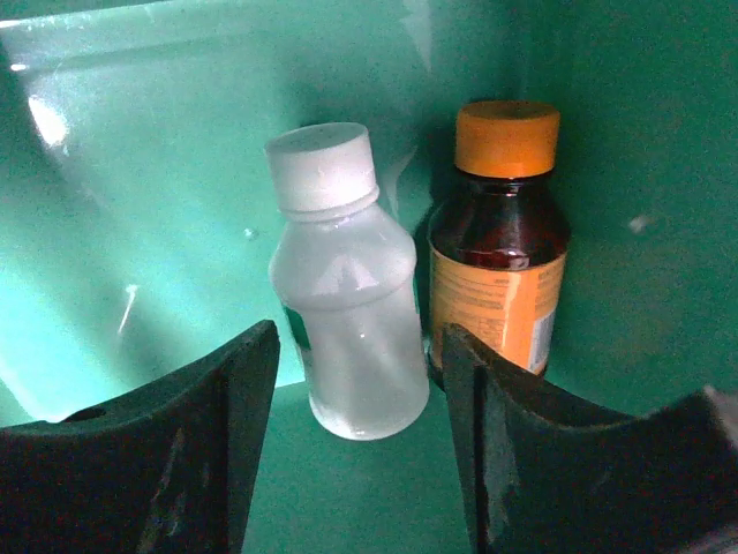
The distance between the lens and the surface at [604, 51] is 0.111 m.
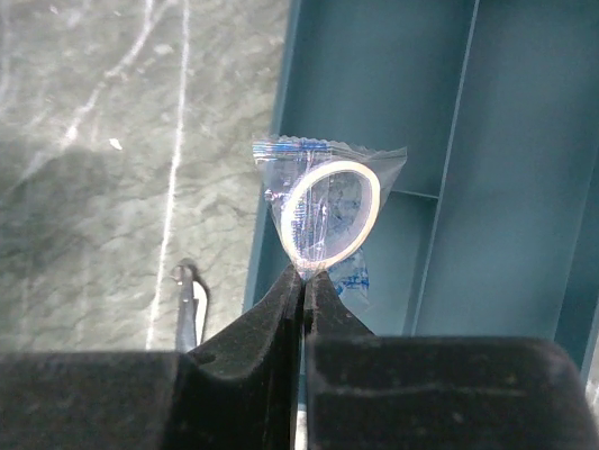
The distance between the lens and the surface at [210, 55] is 0.224 m.
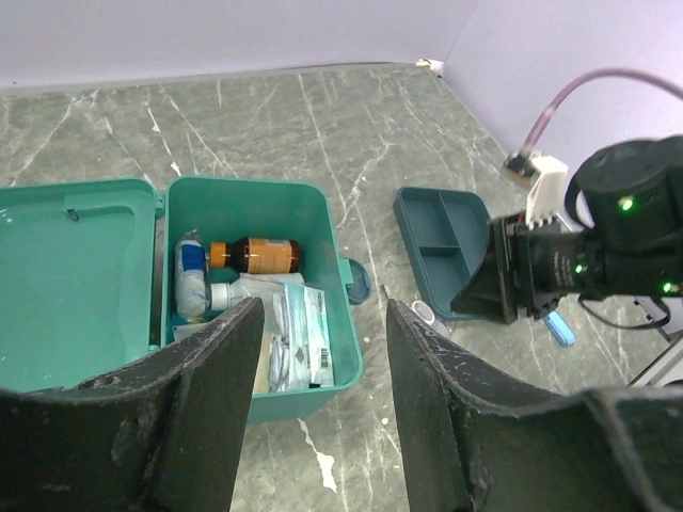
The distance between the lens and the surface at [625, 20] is 0.646 m.
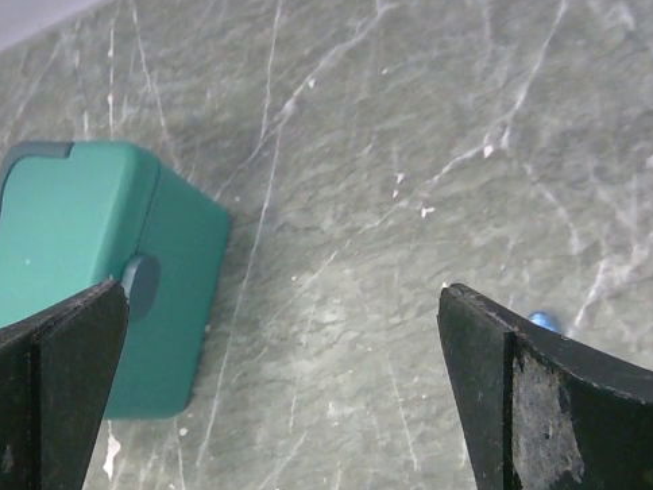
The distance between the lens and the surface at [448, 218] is 0.452 m.
